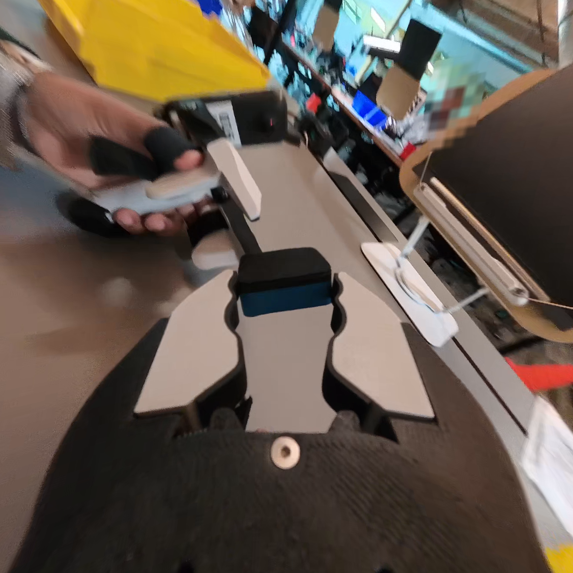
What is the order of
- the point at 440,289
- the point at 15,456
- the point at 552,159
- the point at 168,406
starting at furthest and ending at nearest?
1. the point at 440,289
2. the point at 552,159
3. the point at 15,456
4. the point at 168,406

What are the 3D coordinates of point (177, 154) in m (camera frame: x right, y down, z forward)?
(-0.067, -0.082, 0.148)

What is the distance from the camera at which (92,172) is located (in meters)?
0.180

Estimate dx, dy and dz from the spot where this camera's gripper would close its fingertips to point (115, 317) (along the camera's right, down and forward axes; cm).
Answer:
(-12.4, 2.9, 2.8)

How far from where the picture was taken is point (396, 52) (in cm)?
172.2

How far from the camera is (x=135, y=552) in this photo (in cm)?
3.8

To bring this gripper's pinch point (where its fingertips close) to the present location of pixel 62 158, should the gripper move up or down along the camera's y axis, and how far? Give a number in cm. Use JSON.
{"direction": "up", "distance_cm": 8.5}

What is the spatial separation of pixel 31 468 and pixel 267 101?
29.3 centimetres

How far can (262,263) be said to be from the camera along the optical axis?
0.133m

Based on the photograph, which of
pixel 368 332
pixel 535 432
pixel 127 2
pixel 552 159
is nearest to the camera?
pixel 368 332

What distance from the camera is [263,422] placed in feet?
0.611

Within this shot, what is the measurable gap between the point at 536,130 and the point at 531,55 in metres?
7.382

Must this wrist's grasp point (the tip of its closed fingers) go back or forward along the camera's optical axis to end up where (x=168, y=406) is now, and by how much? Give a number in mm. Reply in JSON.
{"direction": "back", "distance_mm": 83}

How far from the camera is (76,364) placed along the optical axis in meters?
0.148

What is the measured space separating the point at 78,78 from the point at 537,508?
0.799 metres

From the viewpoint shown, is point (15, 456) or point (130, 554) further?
point (15, 456)

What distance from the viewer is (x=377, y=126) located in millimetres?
1911

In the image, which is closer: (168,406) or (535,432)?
(168,406)

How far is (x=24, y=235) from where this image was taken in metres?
0.173

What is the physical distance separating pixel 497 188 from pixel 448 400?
38.6 centimetres

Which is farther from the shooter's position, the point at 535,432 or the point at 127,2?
the point at 535,432

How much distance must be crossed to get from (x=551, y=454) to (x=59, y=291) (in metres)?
0.694

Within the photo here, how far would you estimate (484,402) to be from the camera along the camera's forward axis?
381 millimetres

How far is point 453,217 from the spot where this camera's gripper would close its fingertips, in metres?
0.313

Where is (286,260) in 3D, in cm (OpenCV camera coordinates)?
(0.0, -1.5, 13.4)

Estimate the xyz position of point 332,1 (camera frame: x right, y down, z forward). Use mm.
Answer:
(380, -2352, 1981)

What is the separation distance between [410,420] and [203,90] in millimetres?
524
